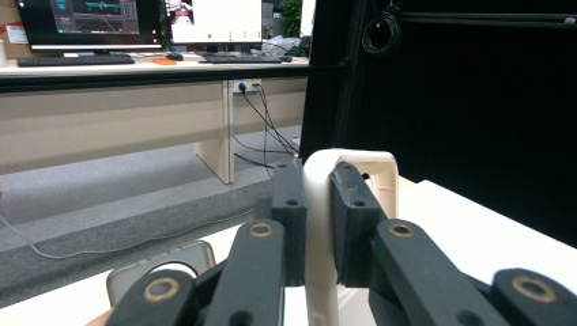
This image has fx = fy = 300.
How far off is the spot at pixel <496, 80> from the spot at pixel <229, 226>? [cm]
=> 129.6
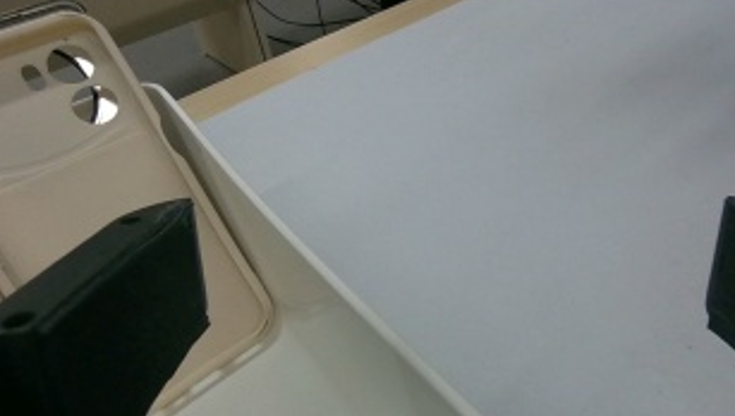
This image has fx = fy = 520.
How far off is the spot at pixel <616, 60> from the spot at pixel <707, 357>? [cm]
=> 26.7
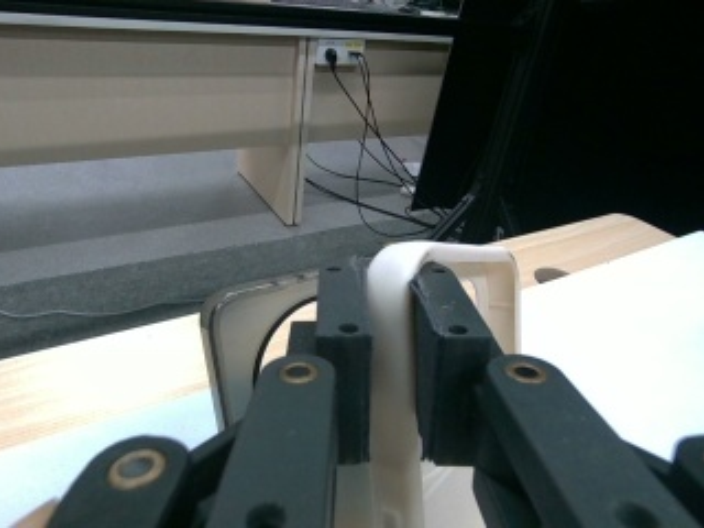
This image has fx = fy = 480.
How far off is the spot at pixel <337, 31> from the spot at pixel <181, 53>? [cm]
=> 49.5
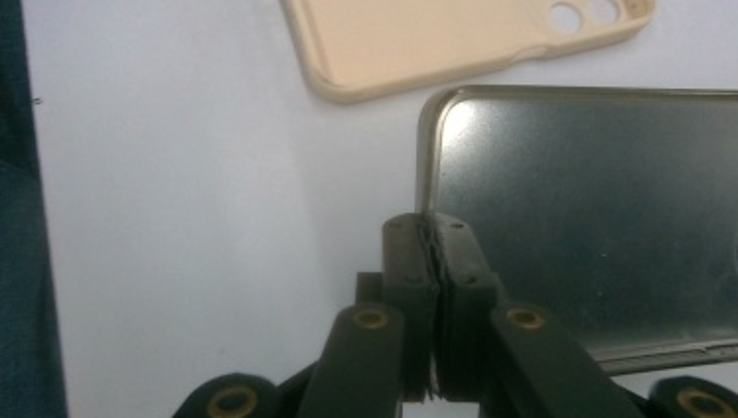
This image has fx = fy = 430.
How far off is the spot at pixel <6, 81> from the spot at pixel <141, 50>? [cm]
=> 11.0
